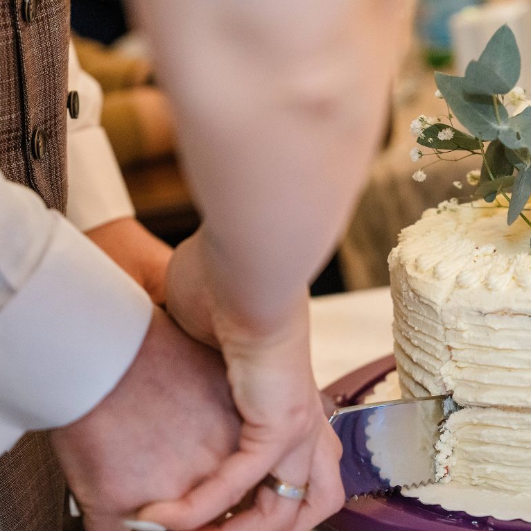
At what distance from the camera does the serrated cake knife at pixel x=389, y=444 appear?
Maybe 69.9cm.
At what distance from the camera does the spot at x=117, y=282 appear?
Maybe 61.4cm.
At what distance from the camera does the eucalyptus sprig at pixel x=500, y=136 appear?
Maybe 69.0cm.
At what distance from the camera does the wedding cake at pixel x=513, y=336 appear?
Maybe 67.8cm.
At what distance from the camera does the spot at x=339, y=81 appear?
Maybe 50.9cm.
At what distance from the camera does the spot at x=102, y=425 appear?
Maybe 60.2cm.
